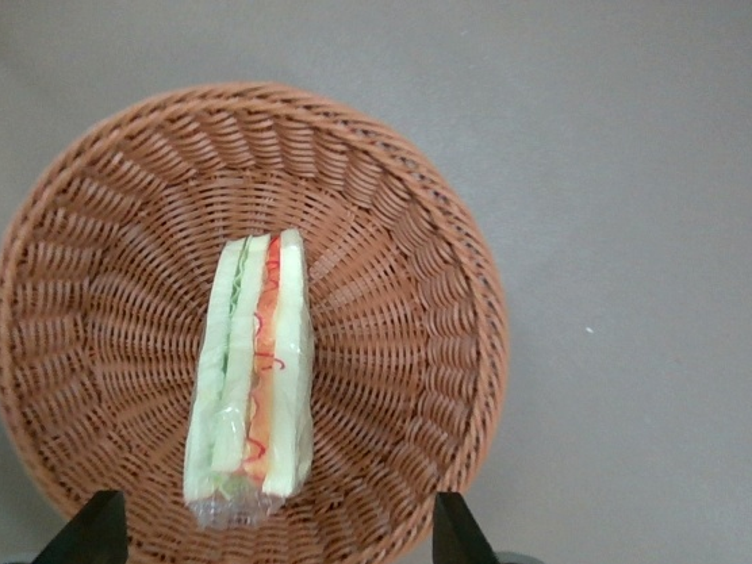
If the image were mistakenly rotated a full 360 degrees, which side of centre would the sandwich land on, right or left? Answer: left
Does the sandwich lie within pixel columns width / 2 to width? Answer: no
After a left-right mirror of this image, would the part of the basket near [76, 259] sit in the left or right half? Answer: right
